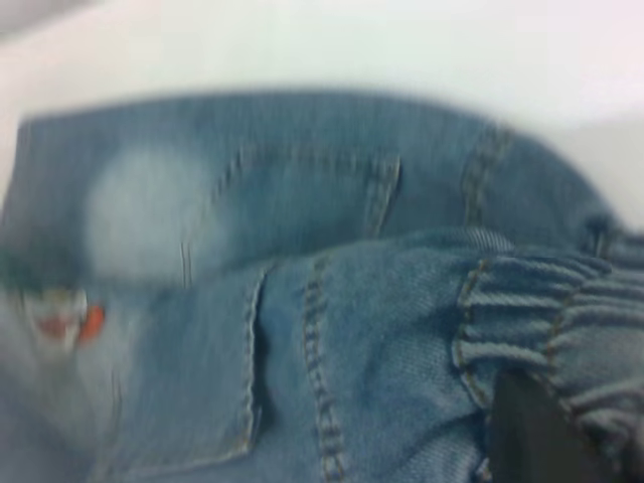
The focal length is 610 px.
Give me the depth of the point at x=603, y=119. approximately 219mm
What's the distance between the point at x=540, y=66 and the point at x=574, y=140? approximately 34mm
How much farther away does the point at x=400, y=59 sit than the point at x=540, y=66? approximately 44mm
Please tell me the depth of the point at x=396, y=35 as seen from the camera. approximately 285mm
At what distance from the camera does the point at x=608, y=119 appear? approximately 218mm
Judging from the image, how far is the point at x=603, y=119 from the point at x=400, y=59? approximately 97mm
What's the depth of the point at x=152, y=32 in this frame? approximately 419mm
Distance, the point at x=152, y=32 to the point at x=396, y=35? approximately 206mm
